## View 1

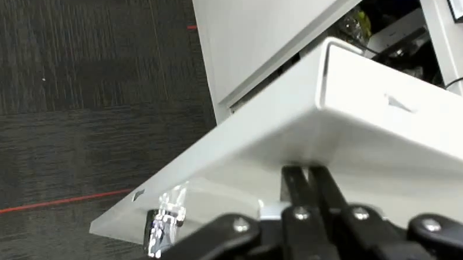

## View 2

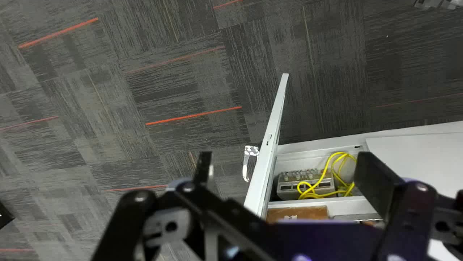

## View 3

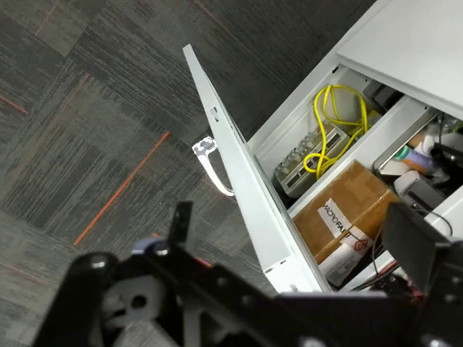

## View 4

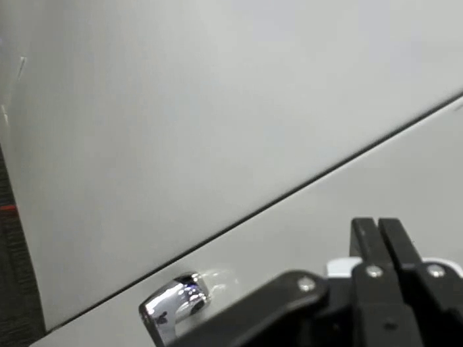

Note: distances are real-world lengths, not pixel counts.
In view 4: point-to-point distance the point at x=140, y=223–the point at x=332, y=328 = 0.423 m
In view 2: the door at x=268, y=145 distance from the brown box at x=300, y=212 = 0.617 m
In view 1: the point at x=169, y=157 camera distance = 1.175 m
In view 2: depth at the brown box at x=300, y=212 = 1.115 m
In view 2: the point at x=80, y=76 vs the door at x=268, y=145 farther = the point at x=80, y=76
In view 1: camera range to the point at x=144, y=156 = 1.150 m
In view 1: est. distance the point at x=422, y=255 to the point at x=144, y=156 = 1.088 m
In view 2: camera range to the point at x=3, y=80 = 1.707 m
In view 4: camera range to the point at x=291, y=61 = 0.299 m
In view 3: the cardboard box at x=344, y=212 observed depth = 0.933 m
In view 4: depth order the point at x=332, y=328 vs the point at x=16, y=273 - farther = the point at x=16, y=273
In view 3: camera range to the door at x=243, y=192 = 0.326 m
